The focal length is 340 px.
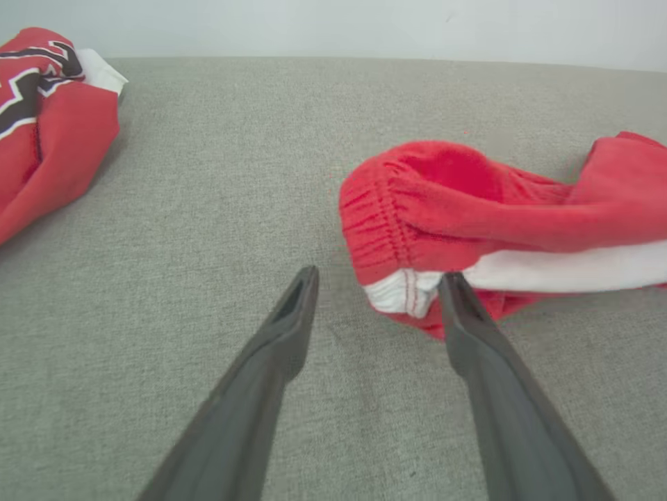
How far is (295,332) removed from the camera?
8.8 cm

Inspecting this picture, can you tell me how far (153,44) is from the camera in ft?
1.376

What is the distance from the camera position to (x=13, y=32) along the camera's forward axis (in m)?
0.386

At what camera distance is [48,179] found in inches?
7.43

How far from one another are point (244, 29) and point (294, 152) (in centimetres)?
29.0

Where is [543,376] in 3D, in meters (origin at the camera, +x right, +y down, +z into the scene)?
(0.107, 0.065, 0.163)

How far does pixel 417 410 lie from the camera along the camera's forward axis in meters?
0.154

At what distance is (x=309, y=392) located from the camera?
15.6cm

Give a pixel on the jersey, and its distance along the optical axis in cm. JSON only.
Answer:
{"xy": [1, 140], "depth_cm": 19.2}

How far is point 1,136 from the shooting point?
192 mm

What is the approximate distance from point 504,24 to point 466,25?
6.3 centimetres

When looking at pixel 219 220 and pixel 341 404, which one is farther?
pixel 219 220

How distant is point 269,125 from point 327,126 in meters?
0.042

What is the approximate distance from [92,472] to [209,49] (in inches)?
17.67

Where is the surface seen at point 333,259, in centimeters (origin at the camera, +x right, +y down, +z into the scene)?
(0.0, 0.5, 18.9)

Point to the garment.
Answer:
(521, 209)

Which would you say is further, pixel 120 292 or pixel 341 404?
pixel 120 292

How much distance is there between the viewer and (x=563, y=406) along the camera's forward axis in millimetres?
158
